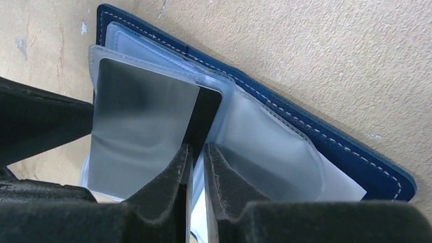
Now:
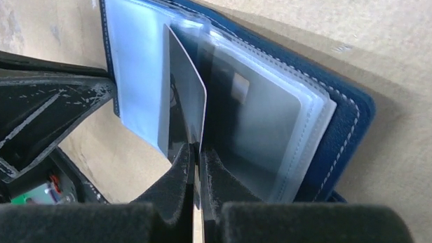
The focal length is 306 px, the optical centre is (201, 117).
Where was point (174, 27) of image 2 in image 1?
[195, 82]
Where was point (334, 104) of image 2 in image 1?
[367, 189]
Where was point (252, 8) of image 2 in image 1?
[284, 80]
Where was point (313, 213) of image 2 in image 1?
on the gripper
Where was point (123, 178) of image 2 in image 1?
hidden
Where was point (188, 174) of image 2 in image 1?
on the gripper
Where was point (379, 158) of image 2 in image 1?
hidden
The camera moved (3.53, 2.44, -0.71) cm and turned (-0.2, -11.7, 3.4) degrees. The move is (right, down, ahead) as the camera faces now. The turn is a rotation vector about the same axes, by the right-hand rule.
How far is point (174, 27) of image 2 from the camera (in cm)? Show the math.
Same point in image 1: (195, 82)
Lens distortion: small
Corrected for the turn = (195, 82) rotated by (0.2, 11.7, -3.4) degrees = (256, 79)
Disparity in x = 256 - 174 = 82 px
Pixels from centre = 256 - 201 = 55 px
Depth = (focal length · move right - pixels from centre · move ahead) / disparity = (306 · 3.53 - 55 · (-0.71)) / 82 = (1080.18 - (-39.05)) / 82 = 1119.23 / 82 = 13.6 cm
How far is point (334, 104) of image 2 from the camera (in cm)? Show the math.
Same point in image 1: (367, 189)
Lens distortion: small
Corrected for the turn = (367, 189) rotated by (0.2, 11.7, -3.4) degrees = (464, 185)
Disparity in x = 464 - 334 = 130 px
Pixels from centre = 464 - 201 = 263 px
Depth = (focal length · move right - pixels from centre · move ahead) / disparity = (306 · 3.53 - 263 · (-0.71)) / 130 = (1080.18 - (-186.73)) / 130 = 1266.91 / 130 = 9.7 cm
